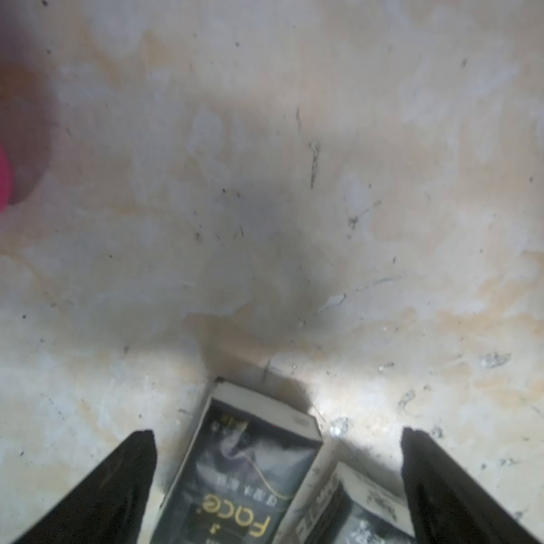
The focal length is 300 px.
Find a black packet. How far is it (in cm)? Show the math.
Location: (256, 443)
Edge pixels: (184, 459), (290, 503)
Span in pixels = sqrt((290 - 184)^2 + (503 - 459)^2) = 115 px
Real span: about 4.4 cm
Depth = focal length * real span / span in pixels = 300 * 4.4 / 115 = 11.5 cm
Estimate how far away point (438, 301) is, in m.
0.137
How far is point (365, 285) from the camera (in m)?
0.134
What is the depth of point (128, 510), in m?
0.082
